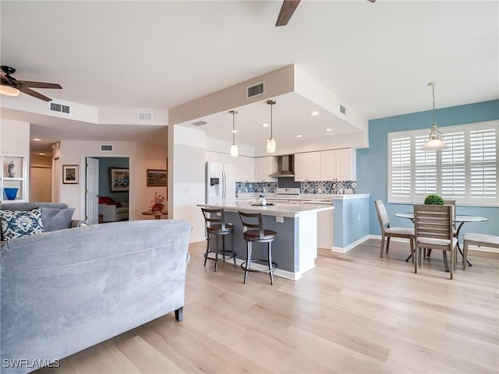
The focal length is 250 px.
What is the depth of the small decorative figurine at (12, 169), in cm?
475.4
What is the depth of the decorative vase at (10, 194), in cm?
458.6
